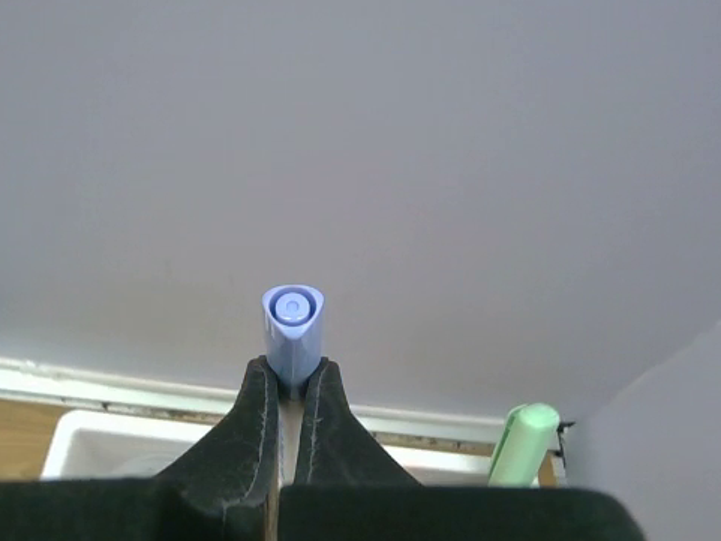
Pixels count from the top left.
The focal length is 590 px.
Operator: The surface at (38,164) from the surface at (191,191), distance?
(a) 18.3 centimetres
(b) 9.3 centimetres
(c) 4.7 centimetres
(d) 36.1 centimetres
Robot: b
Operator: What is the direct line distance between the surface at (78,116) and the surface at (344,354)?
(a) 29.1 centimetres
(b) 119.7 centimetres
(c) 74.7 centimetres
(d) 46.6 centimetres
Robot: a
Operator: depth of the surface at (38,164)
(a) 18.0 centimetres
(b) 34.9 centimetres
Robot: b
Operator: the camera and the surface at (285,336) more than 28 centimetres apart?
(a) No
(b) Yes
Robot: a
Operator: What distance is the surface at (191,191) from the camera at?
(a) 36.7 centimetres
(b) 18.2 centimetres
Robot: a
